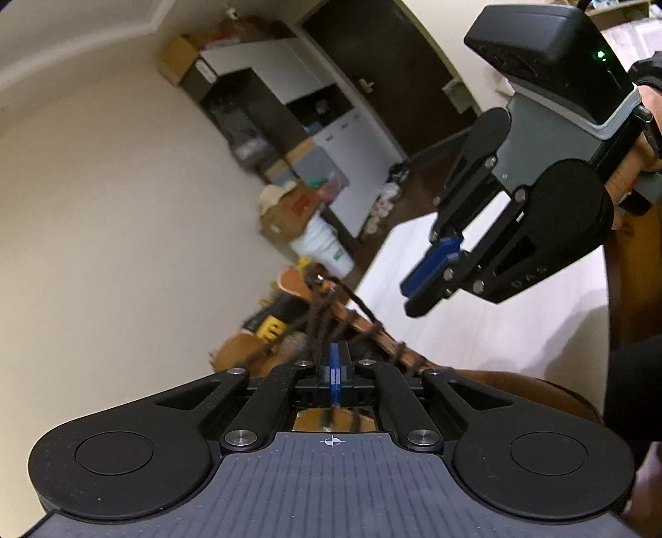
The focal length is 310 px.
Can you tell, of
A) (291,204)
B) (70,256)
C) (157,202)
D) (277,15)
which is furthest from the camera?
(277,15)

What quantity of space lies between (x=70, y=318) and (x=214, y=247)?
1029mm

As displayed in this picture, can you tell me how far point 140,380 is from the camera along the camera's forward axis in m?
1.31

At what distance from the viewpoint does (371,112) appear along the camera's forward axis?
11.278 feet

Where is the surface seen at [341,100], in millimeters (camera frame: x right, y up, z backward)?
(137, 2030, -3346)

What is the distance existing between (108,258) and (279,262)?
1220mm

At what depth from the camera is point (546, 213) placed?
11.6cm

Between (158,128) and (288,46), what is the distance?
188.5cm

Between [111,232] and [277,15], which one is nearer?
[111,232]

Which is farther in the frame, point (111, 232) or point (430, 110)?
point (430, 110)

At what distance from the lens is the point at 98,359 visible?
46.17 inches

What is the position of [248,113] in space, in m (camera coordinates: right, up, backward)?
(-0.741, 1.400, -2.470)

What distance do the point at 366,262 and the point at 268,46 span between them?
237.8 centimetres

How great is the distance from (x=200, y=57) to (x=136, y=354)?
7.086 ft

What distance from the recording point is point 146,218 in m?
1.60

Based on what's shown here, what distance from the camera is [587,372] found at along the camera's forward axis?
0.614 ft

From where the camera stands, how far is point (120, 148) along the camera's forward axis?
1.54 metres

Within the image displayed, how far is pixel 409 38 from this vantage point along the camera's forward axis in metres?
2.63

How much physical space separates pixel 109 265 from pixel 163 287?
0.35m

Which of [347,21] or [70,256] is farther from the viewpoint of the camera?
[347,21]

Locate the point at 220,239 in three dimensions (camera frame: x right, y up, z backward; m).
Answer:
(-0.728, 0.197, -1.960)

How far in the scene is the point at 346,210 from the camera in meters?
2.51

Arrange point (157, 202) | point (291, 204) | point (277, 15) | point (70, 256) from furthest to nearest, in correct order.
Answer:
point (277, 15), point (291, 204), point (157, 202), point (70, 256)
